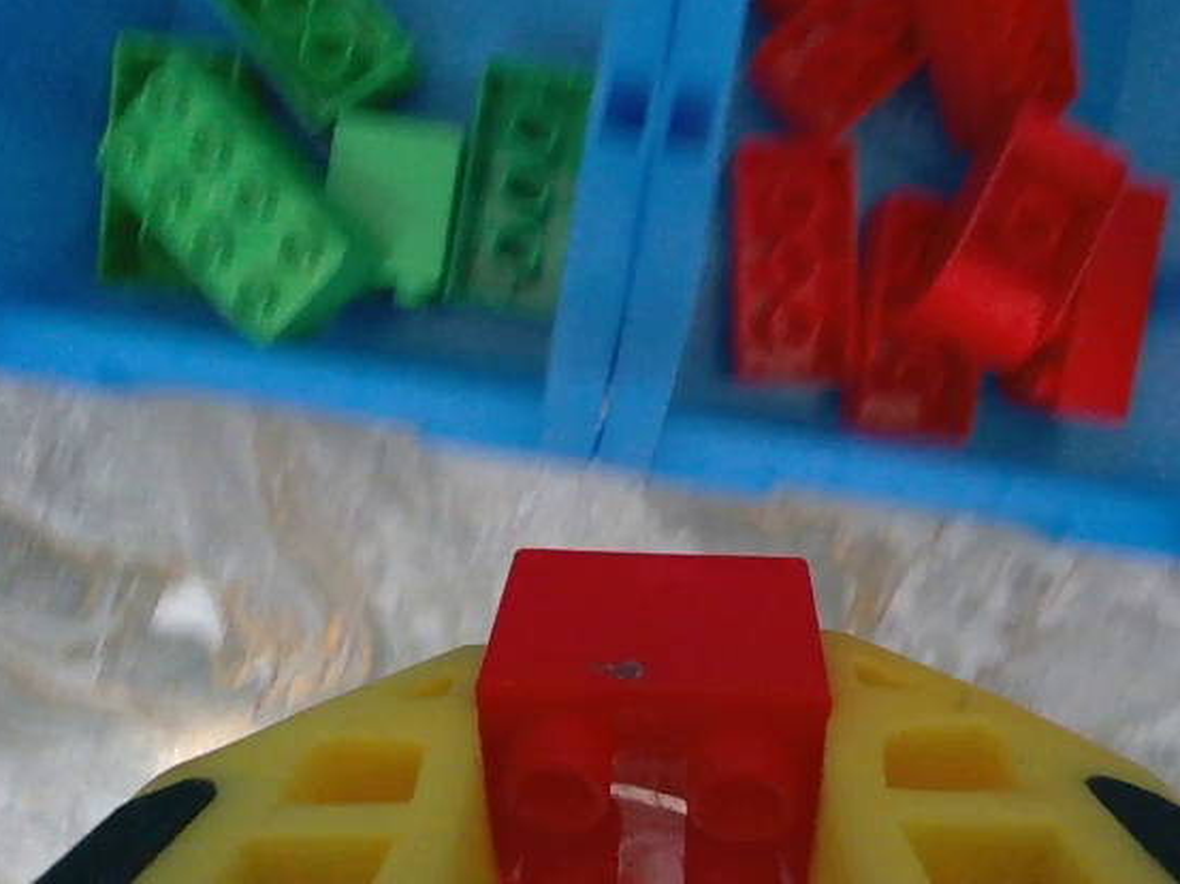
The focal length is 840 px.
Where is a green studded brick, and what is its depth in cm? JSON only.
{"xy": [523, 148], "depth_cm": 22.2}
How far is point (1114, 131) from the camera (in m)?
0.25
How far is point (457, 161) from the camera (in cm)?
21.0
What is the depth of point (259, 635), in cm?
24.3
